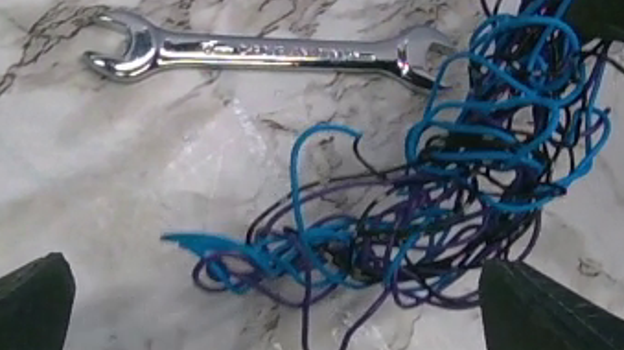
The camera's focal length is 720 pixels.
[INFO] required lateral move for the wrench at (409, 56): Right
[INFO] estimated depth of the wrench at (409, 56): 11.6 in
